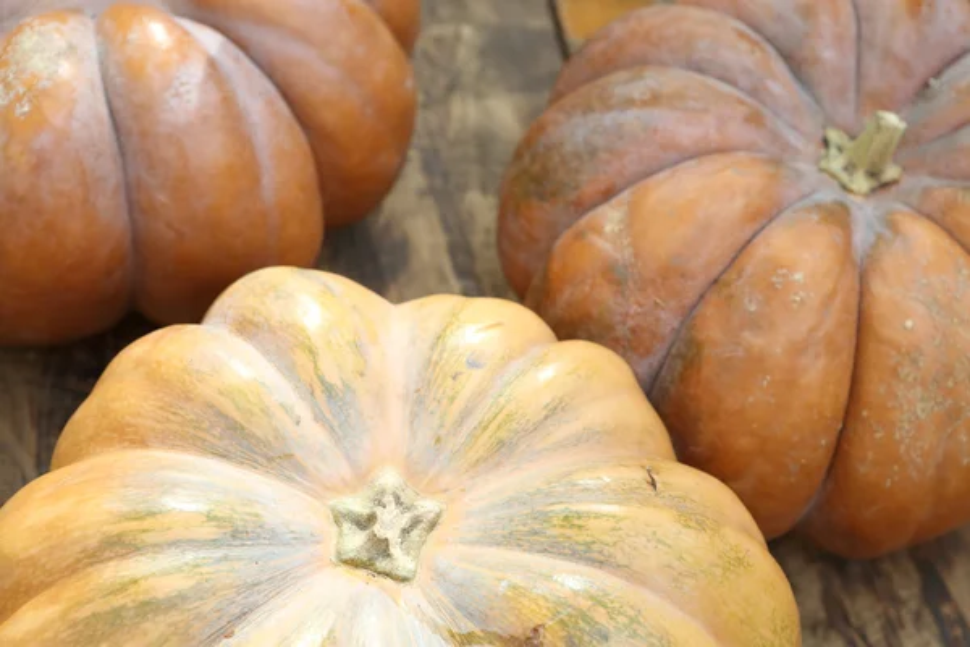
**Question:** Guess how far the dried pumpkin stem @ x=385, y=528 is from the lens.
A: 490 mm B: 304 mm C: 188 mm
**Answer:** A

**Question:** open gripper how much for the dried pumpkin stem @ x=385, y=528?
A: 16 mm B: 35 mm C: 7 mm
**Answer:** B

